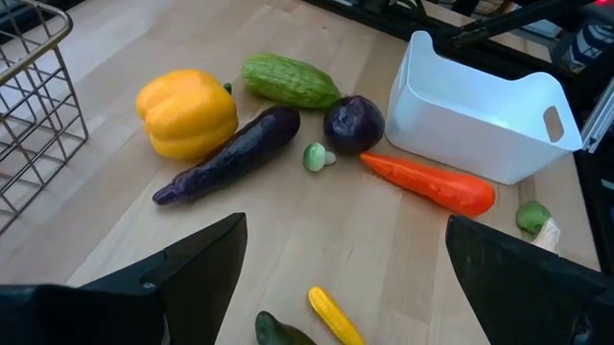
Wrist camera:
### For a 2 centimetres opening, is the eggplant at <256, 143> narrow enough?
Nope

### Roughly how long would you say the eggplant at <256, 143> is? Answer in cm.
14.4 centimetres

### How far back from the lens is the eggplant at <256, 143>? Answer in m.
0.294 metres

